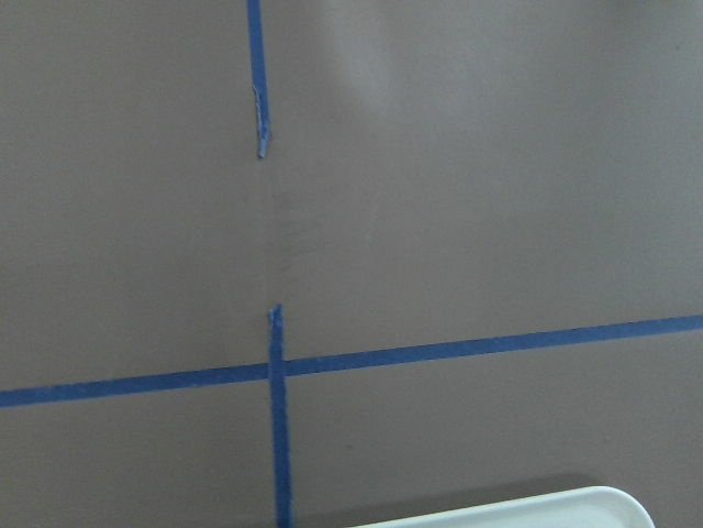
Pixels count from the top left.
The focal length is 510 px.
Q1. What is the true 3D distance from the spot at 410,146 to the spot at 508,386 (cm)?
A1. 18

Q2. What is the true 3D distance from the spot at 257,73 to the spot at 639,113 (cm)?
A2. 29

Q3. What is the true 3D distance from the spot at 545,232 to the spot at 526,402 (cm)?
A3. 12

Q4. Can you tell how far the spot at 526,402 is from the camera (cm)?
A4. 32

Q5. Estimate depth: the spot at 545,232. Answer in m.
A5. 0.36

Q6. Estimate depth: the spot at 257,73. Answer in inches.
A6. 15

